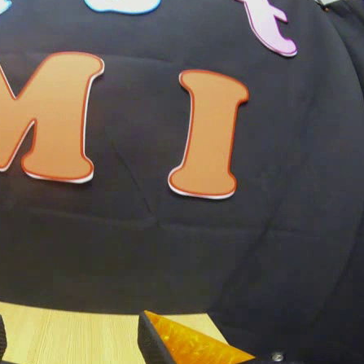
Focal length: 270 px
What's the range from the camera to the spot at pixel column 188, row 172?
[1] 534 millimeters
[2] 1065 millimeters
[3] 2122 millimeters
1

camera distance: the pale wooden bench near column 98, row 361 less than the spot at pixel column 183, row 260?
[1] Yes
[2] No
1

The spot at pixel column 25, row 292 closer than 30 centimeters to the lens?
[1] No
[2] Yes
1

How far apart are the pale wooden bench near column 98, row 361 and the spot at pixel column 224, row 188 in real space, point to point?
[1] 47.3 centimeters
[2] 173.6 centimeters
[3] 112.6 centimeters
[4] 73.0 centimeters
1

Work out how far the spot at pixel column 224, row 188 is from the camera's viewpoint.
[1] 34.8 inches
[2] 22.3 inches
2

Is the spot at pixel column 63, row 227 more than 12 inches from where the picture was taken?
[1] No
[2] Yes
2

